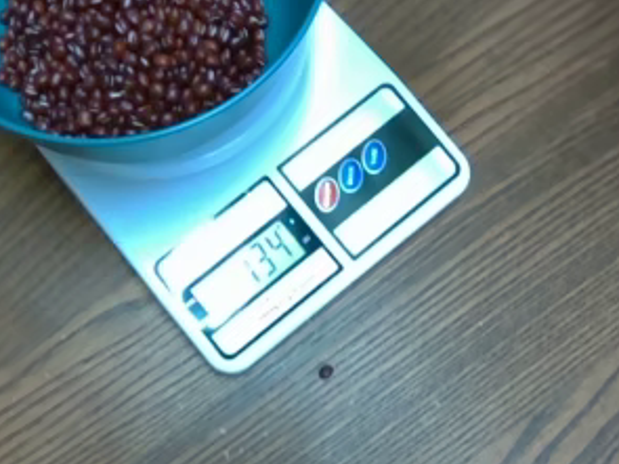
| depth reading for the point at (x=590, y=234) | 34.2 centimetres |
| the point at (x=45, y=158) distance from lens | 33.3 centimetres |
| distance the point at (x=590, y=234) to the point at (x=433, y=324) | 8.7 centimetres |
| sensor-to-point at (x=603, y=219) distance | 34.4 centimetres |
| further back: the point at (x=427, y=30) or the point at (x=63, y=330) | the point at (x=427, y=30) |
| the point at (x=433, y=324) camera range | 32.4 centimetres |
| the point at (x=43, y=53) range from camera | 29.2 centimetres |
